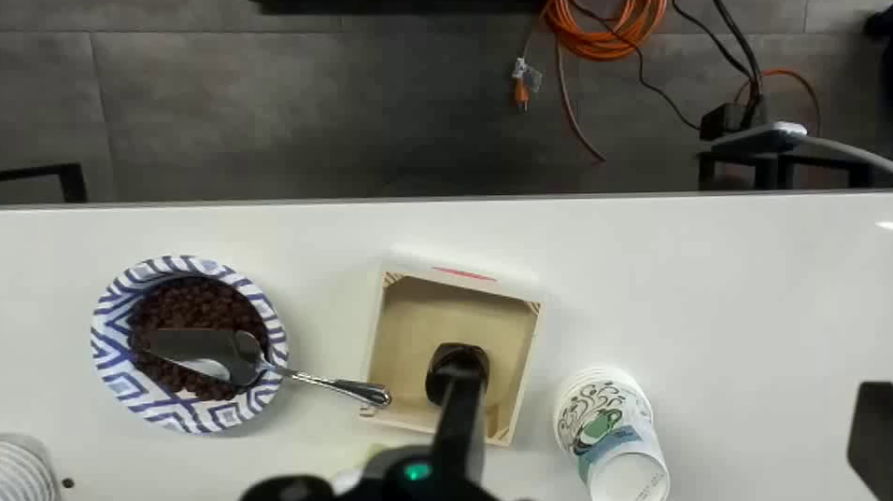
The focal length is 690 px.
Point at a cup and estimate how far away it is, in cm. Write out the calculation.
Location: (608, 441)
Edges: (569, 455), (656, 433)
Span in the image = √((656 − 569)² + (455 − 433)²) = 90 px
True span ≈ 7.1 cm
Depth = focal length × true span / span in the image = 690 × 7.1 / 90 = 54.4 cm
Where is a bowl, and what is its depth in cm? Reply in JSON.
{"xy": [184, 413], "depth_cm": 58.1}
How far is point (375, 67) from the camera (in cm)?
139.2
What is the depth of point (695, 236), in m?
0.598
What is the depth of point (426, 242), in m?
0.583
